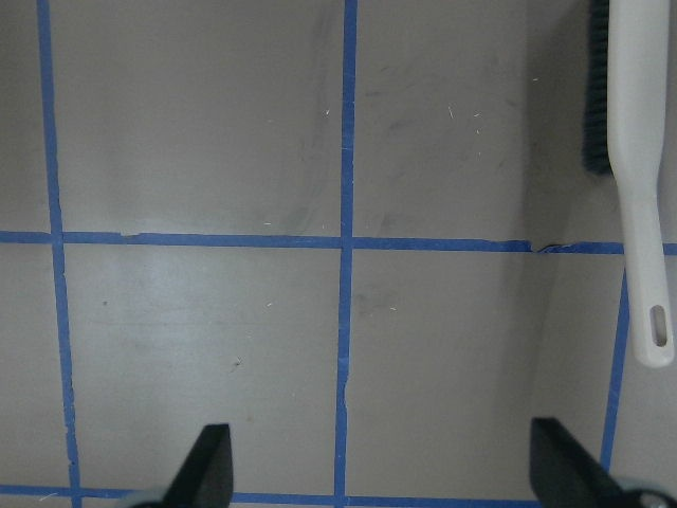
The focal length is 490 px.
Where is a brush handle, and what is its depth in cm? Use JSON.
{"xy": [652, 332], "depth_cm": 33.2}
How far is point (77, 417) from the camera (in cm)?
44.1
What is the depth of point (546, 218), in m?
0.405
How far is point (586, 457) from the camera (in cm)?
12.0
